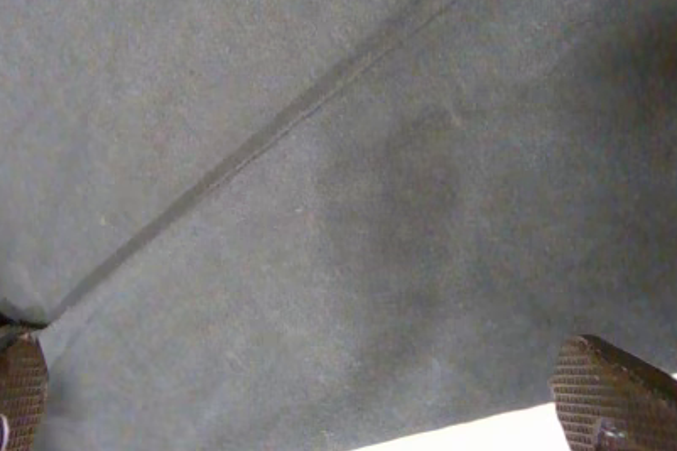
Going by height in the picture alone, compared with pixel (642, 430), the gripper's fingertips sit higher.
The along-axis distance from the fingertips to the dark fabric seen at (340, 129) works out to 92 mm.
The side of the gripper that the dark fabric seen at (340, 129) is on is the right.
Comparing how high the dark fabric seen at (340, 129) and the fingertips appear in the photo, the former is higher.
